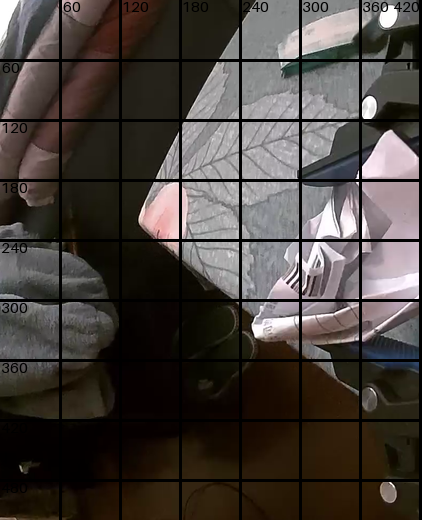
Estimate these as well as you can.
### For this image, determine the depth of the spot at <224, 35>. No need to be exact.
482mm

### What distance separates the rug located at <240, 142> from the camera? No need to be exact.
247mm

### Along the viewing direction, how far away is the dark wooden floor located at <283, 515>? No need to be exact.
612mm

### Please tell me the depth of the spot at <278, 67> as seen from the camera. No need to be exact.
234mm

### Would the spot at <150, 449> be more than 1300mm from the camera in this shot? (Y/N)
N

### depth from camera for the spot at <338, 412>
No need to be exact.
603mm

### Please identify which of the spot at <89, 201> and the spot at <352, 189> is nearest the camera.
the spot at <352, 189>

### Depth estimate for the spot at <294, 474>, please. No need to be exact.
629mm

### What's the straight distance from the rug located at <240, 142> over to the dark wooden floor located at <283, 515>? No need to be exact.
829mm

